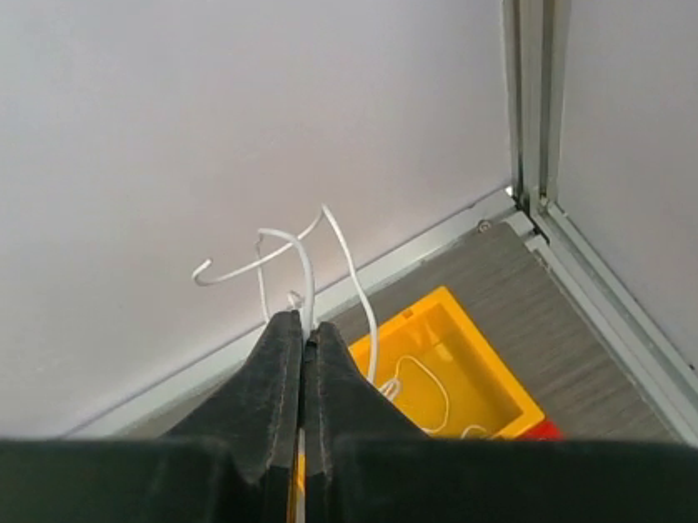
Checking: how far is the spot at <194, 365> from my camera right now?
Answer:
About 61.7 cm
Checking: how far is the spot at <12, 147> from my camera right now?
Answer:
About 34.7 cm
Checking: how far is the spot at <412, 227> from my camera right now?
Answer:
About 60.9 cm
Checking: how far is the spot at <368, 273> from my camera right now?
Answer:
About 61.7 cm
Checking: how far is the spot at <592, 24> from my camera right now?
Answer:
About 39.2 cm
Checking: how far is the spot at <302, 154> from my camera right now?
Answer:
About 46.0 cm
